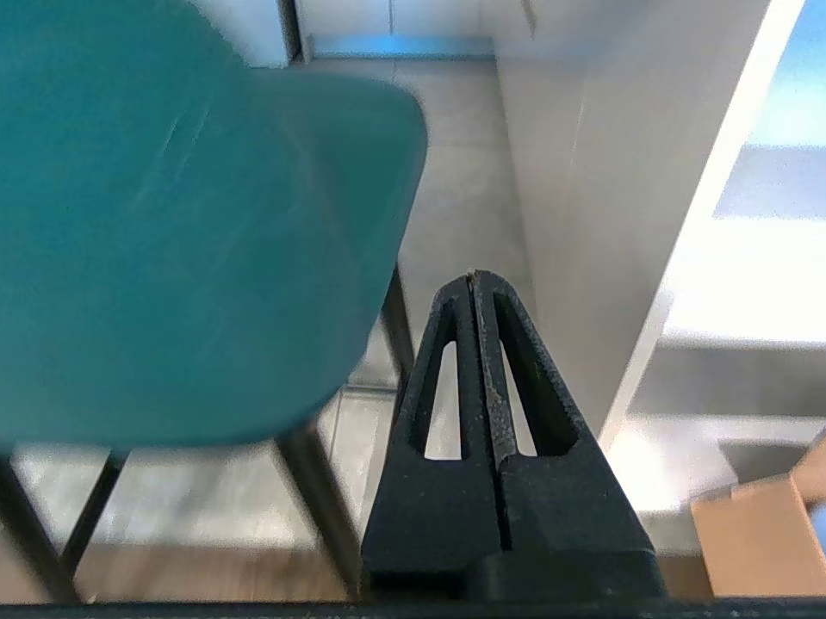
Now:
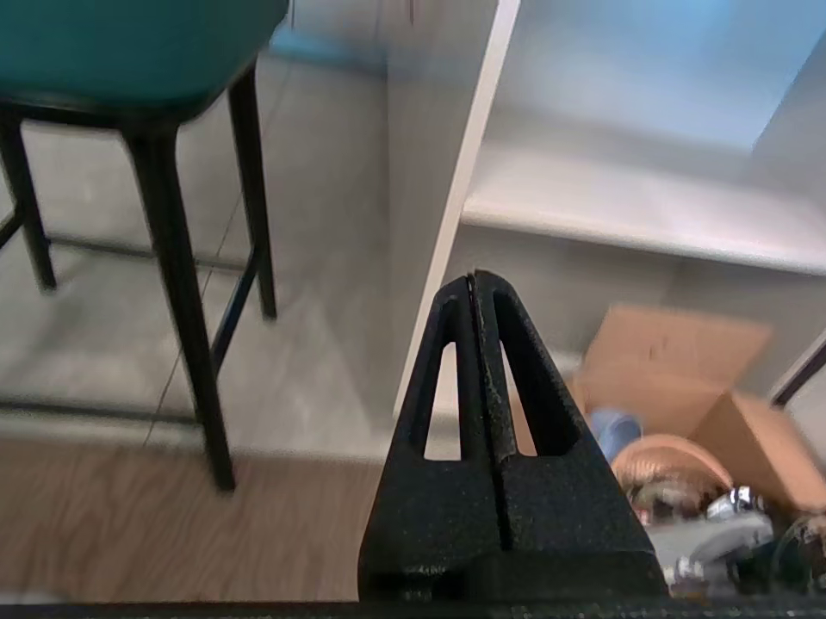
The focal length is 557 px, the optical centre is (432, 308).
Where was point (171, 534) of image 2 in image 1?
out of view
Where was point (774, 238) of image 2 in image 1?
out of view
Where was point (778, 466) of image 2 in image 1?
out of view
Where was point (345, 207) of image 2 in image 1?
[475, 238]
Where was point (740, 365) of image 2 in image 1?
out of view
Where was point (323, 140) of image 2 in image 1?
[440, 159]
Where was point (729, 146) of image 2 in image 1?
out of view
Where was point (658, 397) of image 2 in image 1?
out of view
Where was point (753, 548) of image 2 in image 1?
out of view
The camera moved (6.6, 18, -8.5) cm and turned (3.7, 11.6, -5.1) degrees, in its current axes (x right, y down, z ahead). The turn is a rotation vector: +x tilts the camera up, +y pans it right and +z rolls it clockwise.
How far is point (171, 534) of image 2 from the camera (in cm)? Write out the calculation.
Match in image 1: out of view, so can't triangulate
Depth by eye: about 74.9 cm
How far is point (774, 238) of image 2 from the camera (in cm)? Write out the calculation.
Match in image 1: out of view, so can't triangulate
Depth by eye: about 72.8 cm
